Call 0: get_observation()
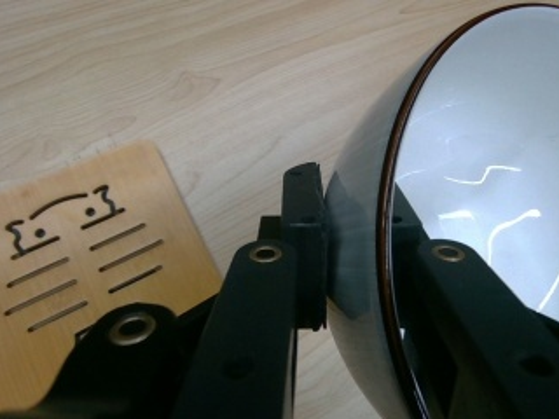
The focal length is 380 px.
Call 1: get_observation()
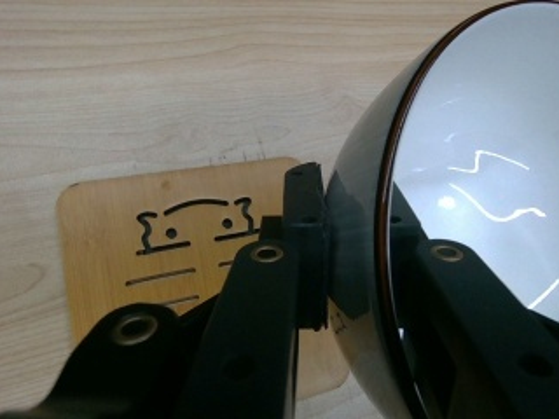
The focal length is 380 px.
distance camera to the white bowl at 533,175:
0.16 m
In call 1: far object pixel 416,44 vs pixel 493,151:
Pixel 416,44
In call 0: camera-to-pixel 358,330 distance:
0.08 m
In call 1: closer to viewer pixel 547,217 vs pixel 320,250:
Pixel 320,250
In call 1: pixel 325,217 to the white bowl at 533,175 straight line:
0.12 m
